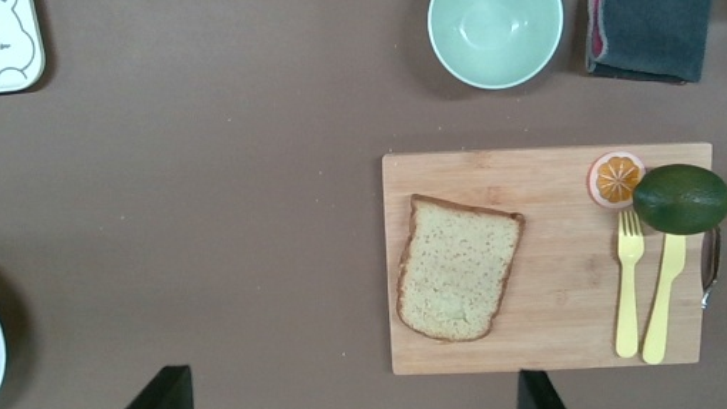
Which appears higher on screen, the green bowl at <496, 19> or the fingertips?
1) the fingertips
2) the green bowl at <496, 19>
2)
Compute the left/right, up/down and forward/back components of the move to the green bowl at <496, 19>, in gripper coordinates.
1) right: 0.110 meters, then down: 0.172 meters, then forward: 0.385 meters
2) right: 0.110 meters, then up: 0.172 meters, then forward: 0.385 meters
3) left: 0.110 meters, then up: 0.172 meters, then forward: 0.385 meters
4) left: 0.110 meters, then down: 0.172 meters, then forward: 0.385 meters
2)
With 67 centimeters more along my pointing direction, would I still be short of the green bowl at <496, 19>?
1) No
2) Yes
1)
